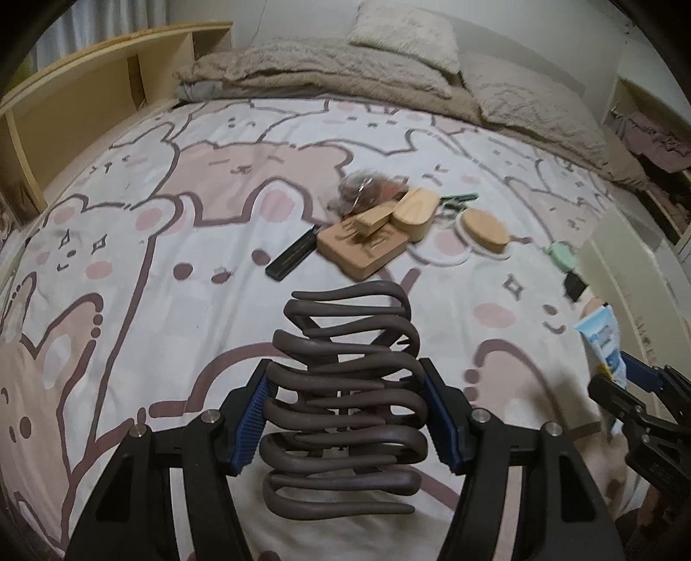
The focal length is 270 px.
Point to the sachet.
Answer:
[603, 341]

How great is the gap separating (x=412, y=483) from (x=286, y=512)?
0.043 meters

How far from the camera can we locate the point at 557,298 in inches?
9.39

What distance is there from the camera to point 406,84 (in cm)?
56.4

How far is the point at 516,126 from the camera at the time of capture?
1.909 feet

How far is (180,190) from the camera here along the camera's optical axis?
30.3 cm

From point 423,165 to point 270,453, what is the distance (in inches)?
16.91

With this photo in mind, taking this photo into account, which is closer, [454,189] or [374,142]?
[454,189]

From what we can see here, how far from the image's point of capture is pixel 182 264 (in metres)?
0.225

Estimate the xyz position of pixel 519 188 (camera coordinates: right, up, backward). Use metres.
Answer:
(0.328, 0.200, -0.384)

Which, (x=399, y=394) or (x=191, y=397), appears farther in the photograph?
(x=191, y=397)

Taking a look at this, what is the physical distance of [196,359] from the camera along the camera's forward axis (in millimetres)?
172

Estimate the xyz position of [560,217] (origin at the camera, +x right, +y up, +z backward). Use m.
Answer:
(0.404, 0.146, -0.354)

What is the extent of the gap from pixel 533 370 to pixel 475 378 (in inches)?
2.60

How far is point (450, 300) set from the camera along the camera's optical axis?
22.9 cm

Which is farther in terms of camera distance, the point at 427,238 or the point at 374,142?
the point at 374,142

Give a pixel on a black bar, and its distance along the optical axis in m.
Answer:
[294,255], 0.243 m

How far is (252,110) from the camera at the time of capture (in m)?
0.491

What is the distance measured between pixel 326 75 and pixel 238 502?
847 millimetres
